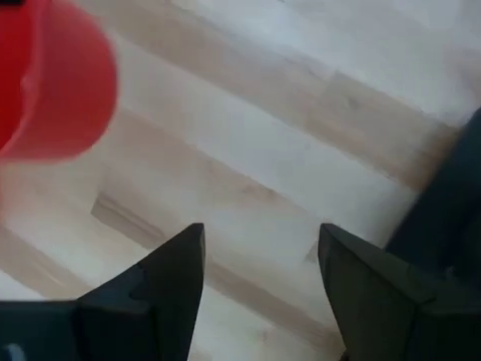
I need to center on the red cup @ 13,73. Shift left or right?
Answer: left
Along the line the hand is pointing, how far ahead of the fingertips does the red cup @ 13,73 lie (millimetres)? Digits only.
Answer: 52
